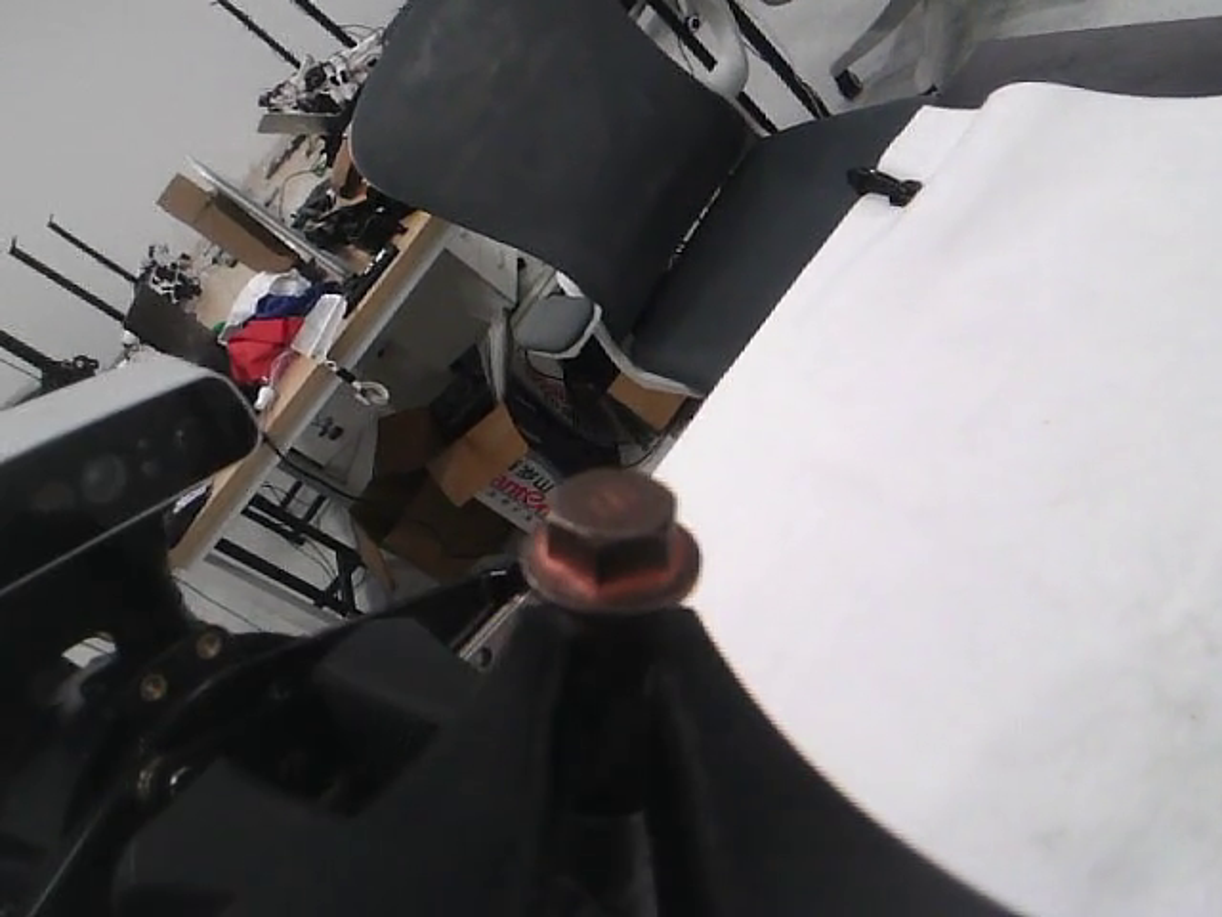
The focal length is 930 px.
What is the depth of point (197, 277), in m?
3.404
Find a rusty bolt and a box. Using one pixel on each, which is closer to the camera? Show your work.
Rusty bolt: at (608, 553), depth ~ 9.7 cm
Box: at (210, 214), depth ~ 185.4 cm
Depths: 9.7 < 185.4
Answer: rusty bolt
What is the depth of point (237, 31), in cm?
360.2
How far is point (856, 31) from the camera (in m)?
2.506
